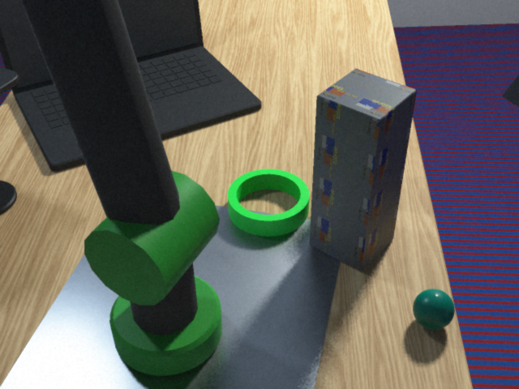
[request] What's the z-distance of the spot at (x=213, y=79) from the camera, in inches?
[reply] Approximately 39.9 inches
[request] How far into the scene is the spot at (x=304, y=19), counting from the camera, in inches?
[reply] Approximately 47.5 inches
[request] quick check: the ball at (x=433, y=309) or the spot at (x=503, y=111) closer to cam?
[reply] The ball at (x=433, y=309)
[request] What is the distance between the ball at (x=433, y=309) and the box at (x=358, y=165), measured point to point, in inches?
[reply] Approximately 6.0 inches
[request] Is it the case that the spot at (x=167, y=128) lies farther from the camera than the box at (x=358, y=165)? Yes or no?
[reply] Yes
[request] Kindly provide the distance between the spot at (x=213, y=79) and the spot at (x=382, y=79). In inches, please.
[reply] Approximately 16.5 inches
